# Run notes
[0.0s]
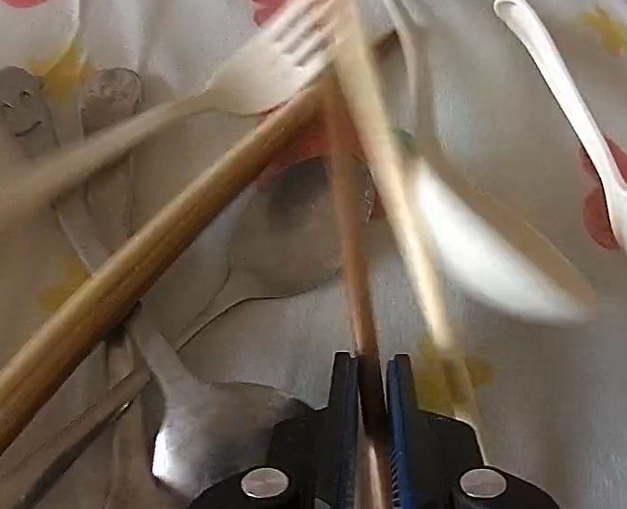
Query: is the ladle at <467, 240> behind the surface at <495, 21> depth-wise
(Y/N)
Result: N
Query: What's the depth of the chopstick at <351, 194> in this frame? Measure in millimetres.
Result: 150 millimetres
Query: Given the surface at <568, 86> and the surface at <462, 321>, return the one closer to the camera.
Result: the surface at <462, 321>
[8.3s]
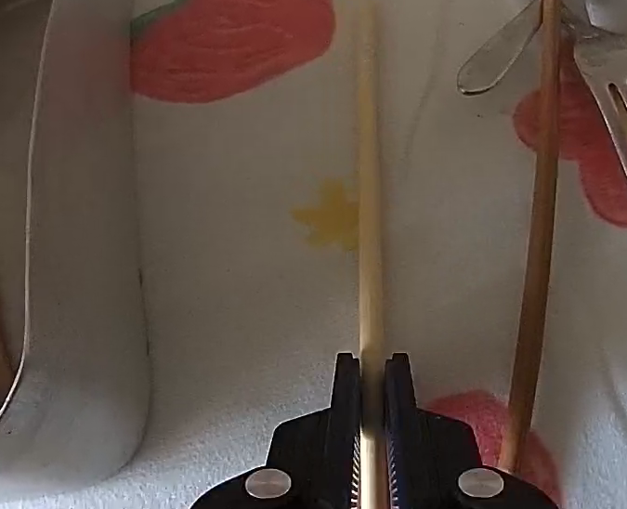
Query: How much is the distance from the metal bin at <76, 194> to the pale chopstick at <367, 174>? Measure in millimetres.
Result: 75 millimetres
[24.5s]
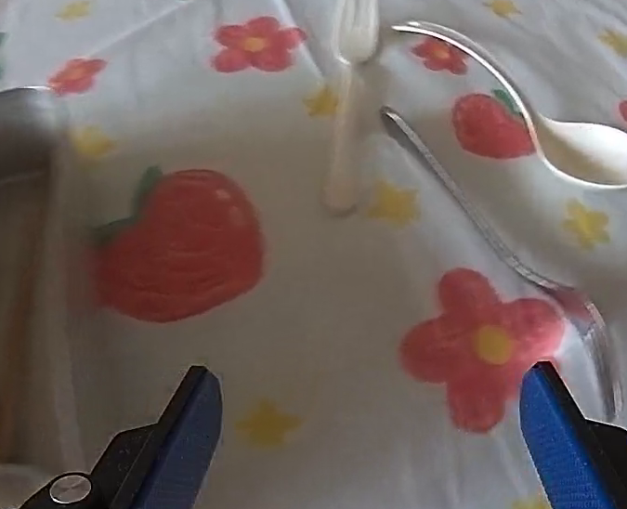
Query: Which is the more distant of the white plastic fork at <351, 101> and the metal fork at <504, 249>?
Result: the white plastic fork
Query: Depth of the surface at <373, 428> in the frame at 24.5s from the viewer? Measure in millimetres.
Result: 202 millimetres
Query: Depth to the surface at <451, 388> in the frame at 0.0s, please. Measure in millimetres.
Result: 139 millimetres
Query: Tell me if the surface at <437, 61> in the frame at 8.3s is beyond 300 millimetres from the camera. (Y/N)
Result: N
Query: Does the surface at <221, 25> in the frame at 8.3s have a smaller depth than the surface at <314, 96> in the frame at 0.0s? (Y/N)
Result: N
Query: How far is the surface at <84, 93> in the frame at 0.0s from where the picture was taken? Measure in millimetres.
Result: 157 millimetres
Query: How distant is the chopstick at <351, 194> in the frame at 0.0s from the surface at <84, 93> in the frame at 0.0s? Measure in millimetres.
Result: 85 millimetres
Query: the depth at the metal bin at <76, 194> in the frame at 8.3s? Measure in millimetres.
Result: 121 millimetres
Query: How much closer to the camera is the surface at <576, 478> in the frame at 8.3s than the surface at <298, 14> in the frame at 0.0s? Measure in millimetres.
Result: 47 millimetres
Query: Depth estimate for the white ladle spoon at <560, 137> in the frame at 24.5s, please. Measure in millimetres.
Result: 274 millimetres
